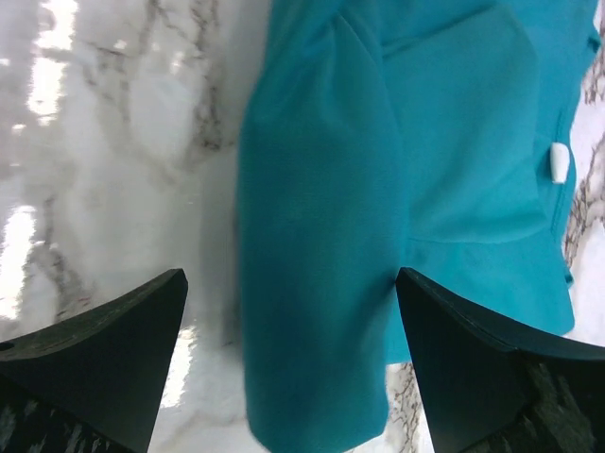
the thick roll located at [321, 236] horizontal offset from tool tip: 12 millimeters right.
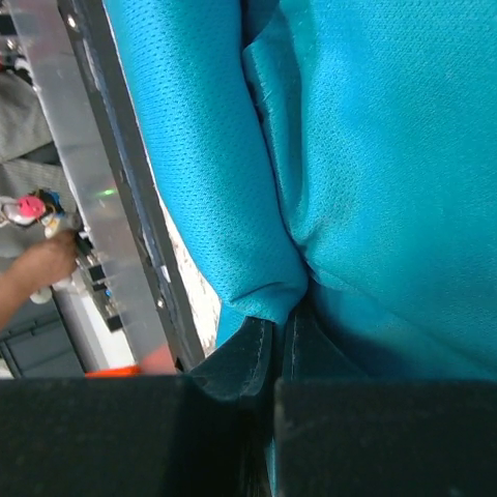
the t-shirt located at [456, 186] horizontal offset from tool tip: 36 millimeters right.
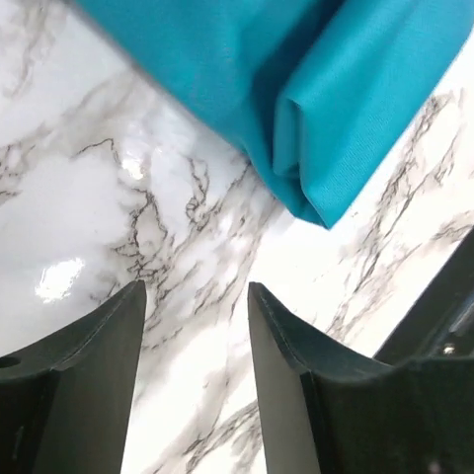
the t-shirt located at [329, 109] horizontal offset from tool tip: 49 millimeters right.
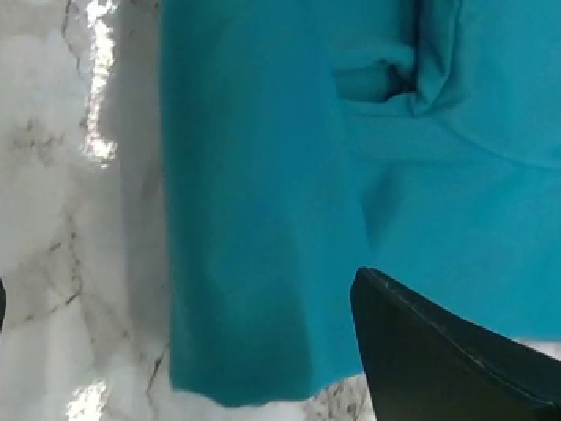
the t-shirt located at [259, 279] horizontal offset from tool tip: 23 millimeters right.
